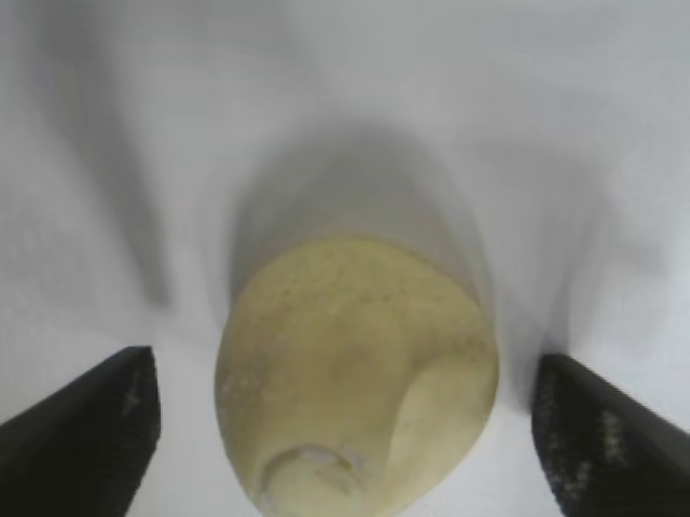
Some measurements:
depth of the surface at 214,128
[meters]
0.121 meters
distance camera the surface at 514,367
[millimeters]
129 millimeters
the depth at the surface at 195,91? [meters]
0.119 meters
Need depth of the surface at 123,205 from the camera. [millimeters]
132 millimeters
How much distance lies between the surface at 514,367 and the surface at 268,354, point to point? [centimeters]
6.1 centimeters
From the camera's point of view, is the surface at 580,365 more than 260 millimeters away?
no
